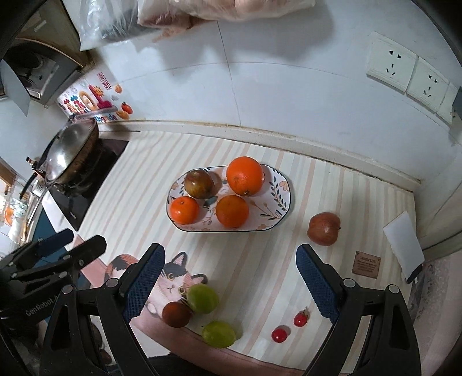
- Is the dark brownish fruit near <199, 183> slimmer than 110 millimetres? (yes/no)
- Yes.
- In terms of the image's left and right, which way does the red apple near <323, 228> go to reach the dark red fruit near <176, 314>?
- Left.
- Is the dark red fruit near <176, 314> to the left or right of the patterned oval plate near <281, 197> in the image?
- Left.
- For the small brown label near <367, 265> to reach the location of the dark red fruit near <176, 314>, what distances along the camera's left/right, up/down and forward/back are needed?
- Left 390 millimetres, then down 70 millimetres, then back 10 millimetres.
